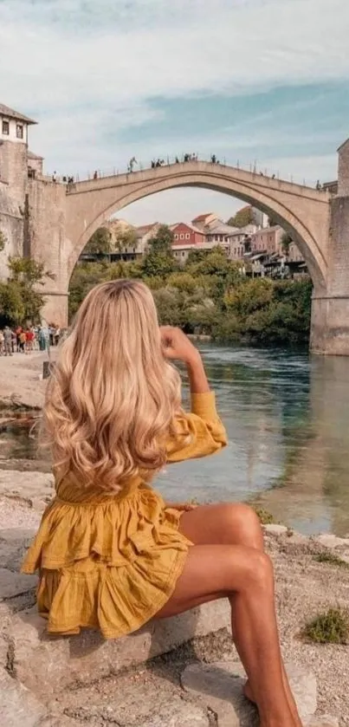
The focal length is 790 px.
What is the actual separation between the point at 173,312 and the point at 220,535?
41037mm

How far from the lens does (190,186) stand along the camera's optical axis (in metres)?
31.5

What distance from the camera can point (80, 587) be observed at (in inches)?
86.4

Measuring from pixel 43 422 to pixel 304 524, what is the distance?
531 centimetres

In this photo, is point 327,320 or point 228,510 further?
point 327,320

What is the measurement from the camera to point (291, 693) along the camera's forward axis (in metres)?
2.07

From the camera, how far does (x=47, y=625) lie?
91.7 inches

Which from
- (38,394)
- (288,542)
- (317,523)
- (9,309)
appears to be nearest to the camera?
(288,542)

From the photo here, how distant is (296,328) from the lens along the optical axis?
121 feet

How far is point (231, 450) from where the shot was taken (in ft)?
37.2

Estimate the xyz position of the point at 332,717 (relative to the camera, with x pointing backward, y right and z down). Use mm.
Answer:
(-2258, 452, 1008)

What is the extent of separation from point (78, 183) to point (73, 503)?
2690cm

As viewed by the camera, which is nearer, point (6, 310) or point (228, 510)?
point (228, 510)

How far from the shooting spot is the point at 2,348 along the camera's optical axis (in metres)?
21.6

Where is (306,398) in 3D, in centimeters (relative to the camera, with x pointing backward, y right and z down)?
(-1720, 288, 75)

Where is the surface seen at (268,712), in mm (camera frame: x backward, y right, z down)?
(-2025, 239, 893)

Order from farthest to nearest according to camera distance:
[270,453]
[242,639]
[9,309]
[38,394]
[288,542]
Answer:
[9,309] > [38,394] > [270,453] > [288,542] > [242,639]

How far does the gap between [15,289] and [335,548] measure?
65.9 feet

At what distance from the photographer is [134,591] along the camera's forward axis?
2.16 meters

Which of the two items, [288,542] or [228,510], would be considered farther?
[288,542]

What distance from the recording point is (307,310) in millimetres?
36781

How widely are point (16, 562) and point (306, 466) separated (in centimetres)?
719

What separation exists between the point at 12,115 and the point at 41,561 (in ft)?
90.2
